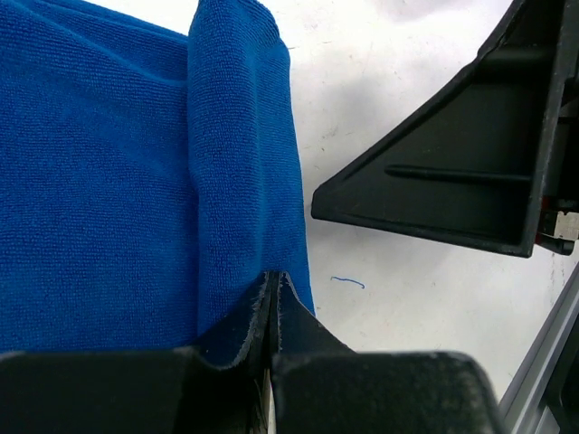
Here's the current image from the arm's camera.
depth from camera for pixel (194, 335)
0.140m

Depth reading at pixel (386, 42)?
0.269m

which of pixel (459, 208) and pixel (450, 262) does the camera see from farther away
pixel (450, 262)

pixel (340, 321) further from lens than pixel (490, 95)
yes

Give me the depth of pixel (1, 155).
0.117m

